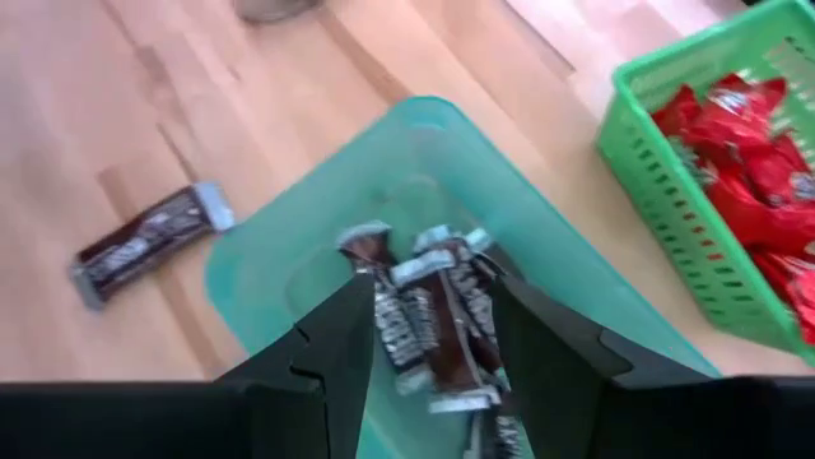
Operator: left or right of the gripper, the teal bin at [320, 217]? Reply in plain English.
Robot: Left, that's it.
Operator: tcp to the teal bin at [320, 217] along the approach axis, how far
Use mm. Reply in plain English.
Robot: 108 mm forward.
